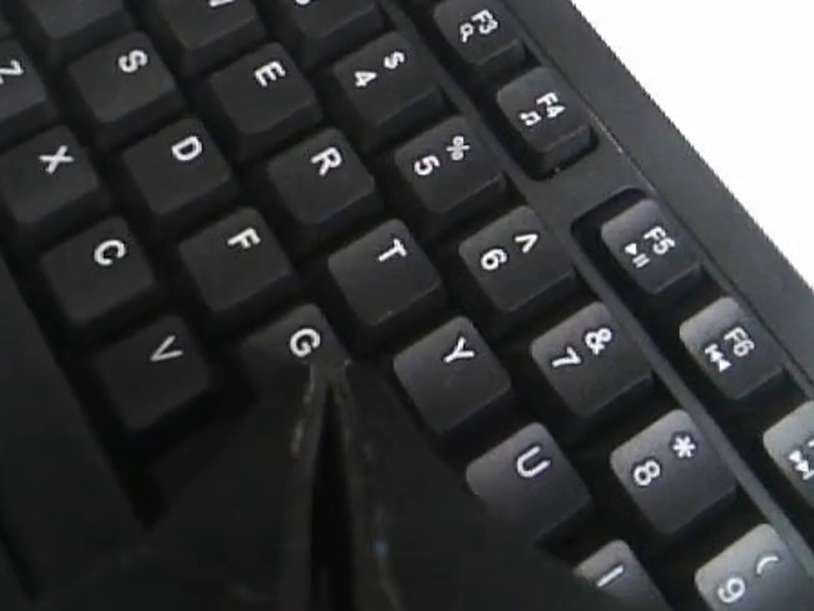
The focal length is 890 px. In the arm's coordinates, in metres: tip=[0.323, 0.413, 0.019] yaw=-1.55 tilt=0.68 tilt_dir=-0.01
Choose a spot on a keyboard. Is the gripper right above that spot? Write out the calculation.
Keyboard: at (120, 115)
Going straight down, the gripper lands at: (322, 480)
Offset right in the image ~ -0.034 m
Offset up in the image ~ 0.058 m
Image right, in the arm's axes = (cos(yaw), sin(yaw)) = (cos(-1.55), sin(-1.55)) = (0.021, -1.000)
Image up, in the arm's axes = (-sin(yaw), cos(yaw)) = (1.000, 0.021)
Move = offset right * image right + offset up * image up = -0.034 * (0.021, -1.000) + 0.058 * (1.000, 0.021) = (0.057, 0.035) m
New position = tip + move = (0.323, 0.413) + (0.057, 0.035) = (0.380, 0.448) m
Length of the move = sqrt(0.057**2 + 0.035**2) = 0.067 m
Lined up (within 0.02 m)? 0.067 >= 0.02, so no
